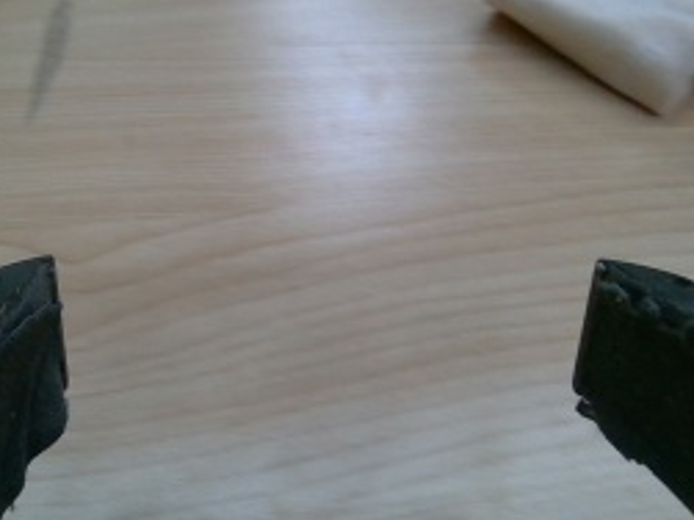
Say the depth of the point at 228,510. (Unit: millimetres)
Approx. 117 mm.
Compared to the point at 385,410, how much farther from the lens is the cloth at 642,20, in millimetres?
Approx. 81 mm.
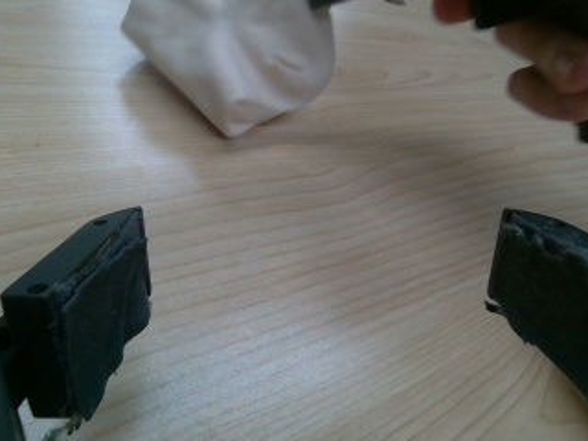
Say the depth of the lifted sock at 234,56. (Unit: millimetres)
Approx. 178 mm.
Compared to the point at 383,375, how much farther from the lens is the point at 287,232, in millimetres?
Approx. 30 mm.
